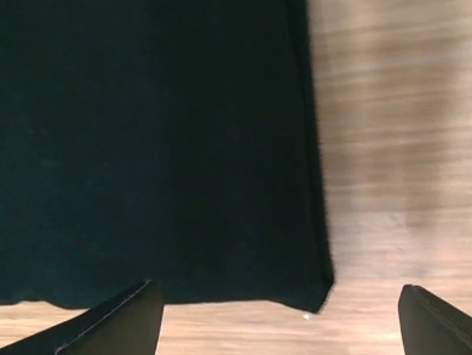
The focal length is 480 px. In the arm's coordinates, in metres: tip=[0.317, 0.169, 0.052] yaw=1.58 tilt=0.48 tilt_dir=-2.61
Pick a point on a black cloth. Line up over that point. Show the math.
Black cloth: at (108, 124)
Spot straight below the gripper: (301, 249)
Offset right in the picture: about -0.072 m
Offset up in the picture: about 0.044 m
Picture right, in the arm's axes = (cos(yaw), sin(yaw)) = (cos(1.58), sin(1.58)) = (-0.009, 1.000)
Picture up, in the arm's axes = (-sin(yaw), cos(yaw)) = (-1.000, -0.009)
Move = offset right * picture right + offset up * picture up = -0.072 * (-0.009, 1.000) + 0.044 * (-1.000, -0.009) = (-0.043, -0.072) m
Target = tip + move = (0.317, 0.169) + (-0.043, -0.072) = (0.274, 0.097) m
Distance to move = sqrt((-0.043)^2 + (-0.072)^2) = 0.084 m
Lined up to begin with (within 0.02 m)? 0.084 >= 0.02, so no
